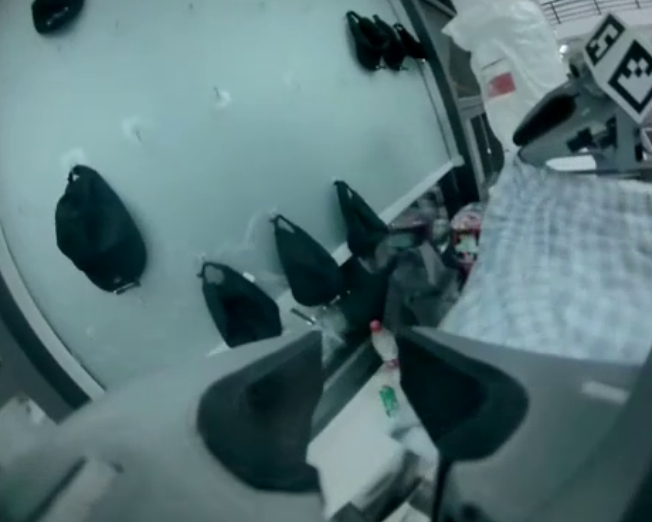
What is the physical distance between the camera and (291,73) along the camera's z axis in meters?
0.480

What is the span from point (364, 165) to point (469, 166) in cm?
83.1

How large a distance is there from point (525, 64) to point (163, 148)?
90.6 centimetres

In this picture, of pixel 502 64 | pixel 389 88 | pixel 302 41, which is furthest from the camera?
pixel 389 88

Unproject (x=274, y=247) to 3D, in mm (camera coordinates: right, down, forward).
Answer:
(-135, -33, 559)

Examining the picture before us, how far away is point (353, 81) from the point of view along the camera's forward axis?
594mm

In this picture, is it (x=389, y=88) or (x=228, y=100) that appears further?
(x=389, y=88)

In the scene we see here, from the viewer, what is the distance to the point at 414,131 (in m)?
0.817

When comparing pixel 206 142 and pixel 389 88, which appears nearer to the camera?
pixel 206 142

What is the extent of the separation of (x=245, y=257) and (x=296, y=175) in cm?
25.7

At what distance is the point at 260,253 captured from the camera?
0.543 meters

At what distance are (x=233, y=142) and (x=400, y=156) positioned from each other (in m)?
0.650

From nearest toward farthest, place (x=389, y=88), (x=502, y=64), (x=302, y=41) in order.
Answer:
(x=502, y=64)
(x=302, y=41)
(x=389, y=88)

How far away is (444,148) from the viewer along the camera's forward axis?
974mm

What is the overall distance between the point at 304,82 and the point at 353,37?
14.15 inches

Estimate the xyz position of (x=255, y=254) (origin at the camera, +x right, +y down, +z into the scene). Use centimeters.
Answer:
(-17.7, -1.3, 53.8)

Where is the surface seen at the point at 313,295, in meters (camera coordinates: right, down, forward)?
(-0.033, 0.095, 0.594)

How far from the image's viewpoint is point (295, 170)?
1.821 ft

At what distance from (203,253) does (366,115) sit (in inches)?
26.95

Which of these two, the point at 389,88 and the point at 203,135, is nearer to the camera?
the point at 203,135

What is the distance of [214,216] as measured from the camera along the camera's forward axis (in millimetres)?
469

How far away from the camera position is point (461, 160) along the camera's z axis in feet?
3.378

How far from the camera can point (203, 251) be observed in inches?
18.44
